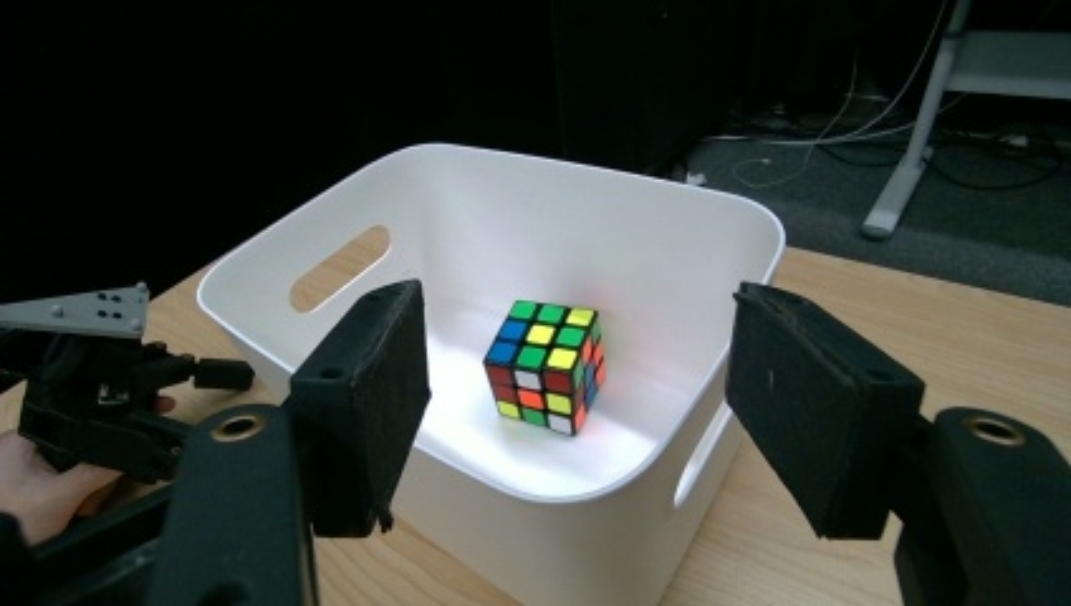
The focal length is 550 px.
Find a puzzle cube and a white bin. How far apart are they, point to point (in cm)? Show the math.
Puzzle cube: pixel (544, 367), depth ~ 31.5 cm
White bin: pixel (567, 511), depth ~ 16.2 cm
Difference in the image plane ~ 2.5 cm
Depth difference = 31.5 - 16.2 = 15.3 cm
Straight-line distance = sqrt(difference in the image plane**2 + depth difference**2) = sqrt(2.5**2 + 15.3**2) = 15.5 cm
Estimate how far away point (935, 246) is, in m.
1.35
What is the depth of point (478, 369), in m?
0.40
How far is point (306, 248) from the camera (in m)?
0.34
